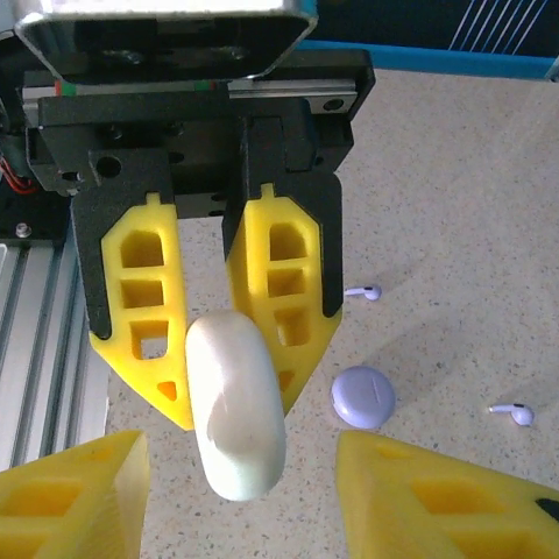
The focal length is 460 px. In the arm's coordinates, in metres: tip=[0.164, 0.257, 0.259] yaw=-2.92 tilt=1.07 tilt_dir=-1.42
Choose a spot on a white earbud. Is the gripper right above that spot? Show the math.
White earbud: pixel (522, 414)
Going straight down, the gripper lands at: (239, 459)
Gap right in the image ≈ 0.260 m
Gap up in the image ≈ 0.097 m
Image right, in the arm's axes = (cos(yaw), sin(yaw)) = (cos(-2.92), sin(-2.92)) = (-0.976, -0.220)
Image up, in the arm's axes = (-sin(yaw), cos(yaw)) = (0.220, -0.976)
Move = gap right × image right + gap up × image up = 0.260 × (-0.976, -0.220) + 0.097 × (0.220, -0.976) = (-0.232, -0.152) m
Target = tip + move = (0.164, 0.257) + (-0.232, -0.152) = (-0.068, 0.105) m
Length of the move = √((-0.232)² + (-0.152)²) = 0.277 m
Lined up (within 0.02 m)? 0.277 ≥ 0.02, so no
